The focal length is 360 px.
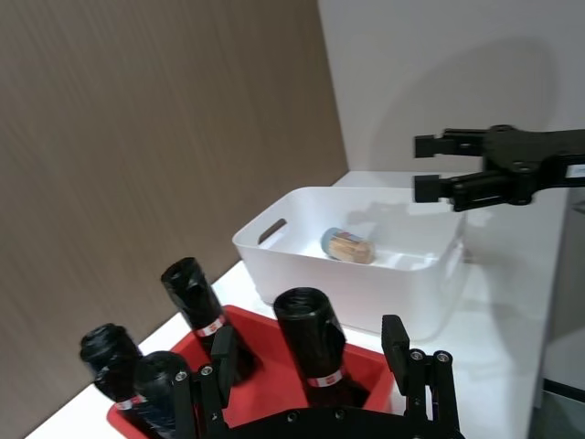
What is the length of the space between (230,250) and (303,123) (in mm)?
324

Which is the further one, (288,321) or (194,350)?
(194,350)

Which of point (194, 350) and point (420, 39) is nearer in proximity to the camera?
point (194, 350)

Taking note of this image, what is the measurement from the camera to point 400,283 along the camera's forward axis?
15.40 inches

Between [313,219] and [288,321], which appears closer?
[288,321]

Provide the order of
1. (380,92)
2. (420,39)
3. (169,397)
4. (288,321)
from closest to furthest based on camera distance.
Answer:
(169,397) → (288,321) → (420,39) → (380,92)

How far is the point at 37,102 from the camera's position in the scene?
421 millimetres

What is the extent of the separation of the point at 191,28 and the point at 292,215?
342 mm

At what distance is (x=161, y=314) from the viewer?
57.6 cm

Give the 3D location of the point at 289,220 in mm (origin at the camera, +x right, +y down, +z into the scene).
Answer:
(-9, 10, 629)

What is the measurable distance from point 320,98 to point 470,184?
25.83 inches

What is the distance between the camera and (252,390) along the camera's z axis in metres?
0.419

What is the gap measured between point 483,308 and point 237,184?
447mm

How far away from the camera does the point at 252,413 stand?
392 millimetres

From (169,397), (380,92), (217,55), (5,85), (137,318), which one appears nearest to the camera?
(169,397)

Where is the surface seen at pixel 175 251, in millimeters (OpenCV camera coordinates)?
(-193, 59, 586)

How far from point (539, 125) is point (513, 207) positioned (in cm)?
16.7

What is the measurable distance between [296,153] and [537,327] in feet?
1.772

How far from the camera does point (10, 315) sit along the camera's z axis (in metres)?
0.418

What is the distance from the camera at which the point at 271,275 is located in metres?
0.508

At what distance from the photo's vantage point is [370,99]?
0.829 metres

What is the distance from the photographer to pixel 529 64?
2.066 feet

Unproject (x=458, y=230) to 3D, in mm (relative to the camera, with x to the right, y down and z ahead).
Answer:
(199, 18, 436)
